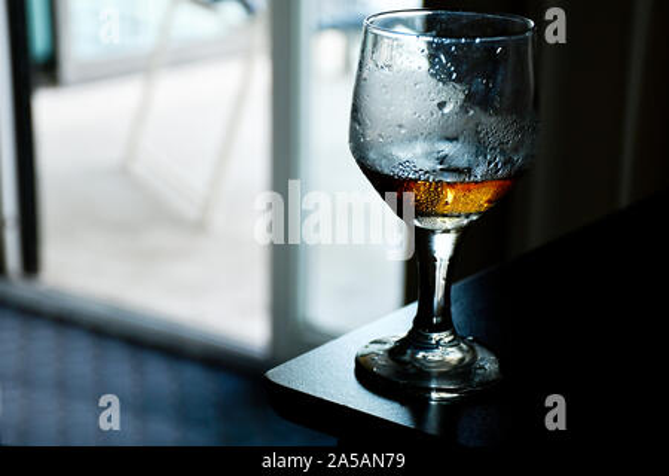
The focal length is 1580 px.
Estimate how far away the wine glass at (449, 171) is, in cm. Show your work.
Endpoints: (442, 9), (442, 399)
True span ≈ 16.6 cm
Span in pixels = 399 − 9 = 390 px
Depth = focal length × true span ÷ span in pixels = 1580 × 16.6 ÷ 390 = 67.3 cm
